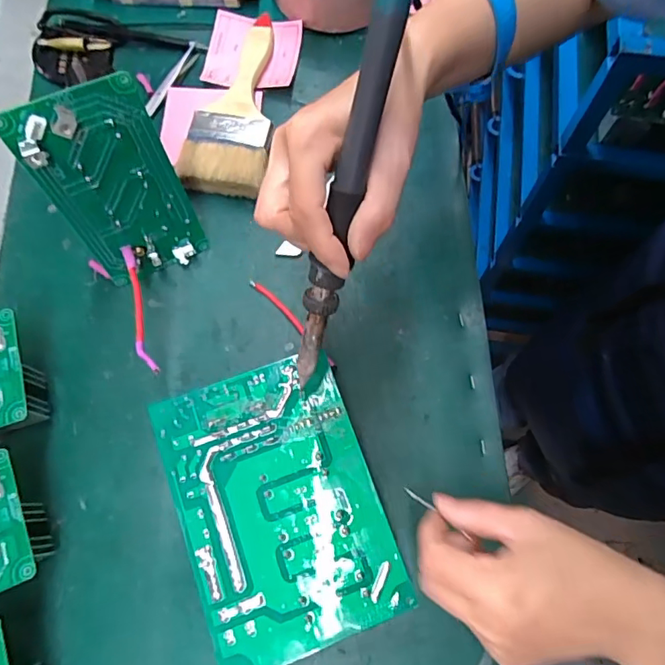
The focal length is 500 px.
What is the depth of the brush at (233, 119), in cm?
45.2
